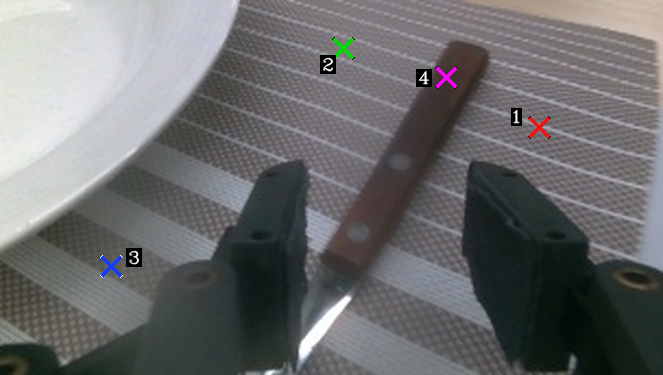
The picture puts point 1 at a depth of 155 millimetres.
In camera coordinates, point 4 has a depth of 158 millimetres.
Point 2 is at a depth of 185 millimetres.
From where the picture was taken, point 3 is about 136 millimetres away.
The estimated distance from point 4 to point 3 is 119 millimetres.
